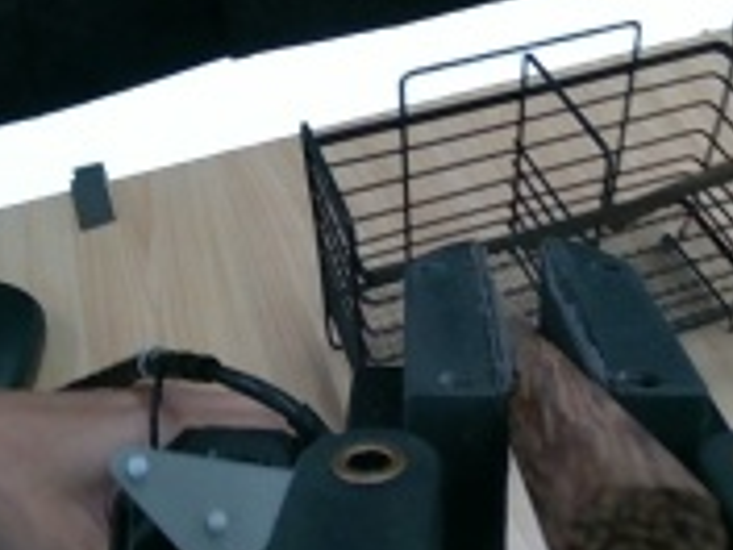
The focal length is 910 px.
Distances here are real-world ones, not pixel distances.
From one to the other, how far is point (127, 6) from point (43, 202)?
773 mm

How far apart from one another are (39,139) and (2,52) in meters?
0.153

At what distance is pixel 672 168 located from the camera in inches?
20.96

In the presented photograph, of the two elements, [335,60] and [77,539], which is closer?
[77,539]

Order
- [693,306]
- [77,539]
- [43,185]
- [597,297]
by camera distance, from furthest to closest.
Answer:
[43,185], [693,306], [77,539], [597,297]

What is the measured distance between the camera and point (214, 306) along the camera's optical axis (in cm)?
48.6

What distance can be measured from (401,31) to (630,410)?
1398 mm

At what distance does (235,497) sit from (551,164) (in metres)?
0.344

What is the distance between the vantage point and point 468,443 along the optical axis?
0.264ft

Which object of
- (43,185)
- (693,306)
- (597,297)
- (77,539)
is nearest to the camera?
(597,297)

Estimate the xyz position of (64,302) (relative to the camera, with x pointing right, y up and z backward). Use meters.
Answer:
(-0.161, -0.014, -0.498)

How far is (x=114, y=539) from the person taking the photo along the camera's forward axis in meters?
0.313

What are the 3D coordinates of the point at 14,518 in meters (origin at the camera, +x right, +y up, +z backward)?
(-0.122, -0.085, -0.326)

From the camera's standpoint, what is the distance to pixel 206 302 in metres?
0.489

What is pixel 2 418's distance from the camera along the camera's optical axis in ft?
1.122

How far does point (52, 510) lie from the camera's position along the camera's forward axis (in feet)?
1.067

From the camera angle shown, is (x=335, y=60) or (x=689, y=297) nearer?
(x=689, y=297)

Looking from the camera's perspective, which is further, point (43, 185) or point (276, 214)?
point (43, 185)

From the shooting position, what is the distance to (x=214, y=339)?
472 mm

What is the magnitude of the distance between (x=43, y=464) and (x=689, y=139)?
0.411 meters

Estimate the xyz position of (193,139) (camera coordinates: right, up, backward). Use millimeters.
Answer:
(-266, 211, -1429)

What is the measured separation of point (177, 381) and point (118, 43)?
3.438 ft

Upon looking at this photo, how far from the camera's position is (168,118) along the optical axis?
54.61 inches
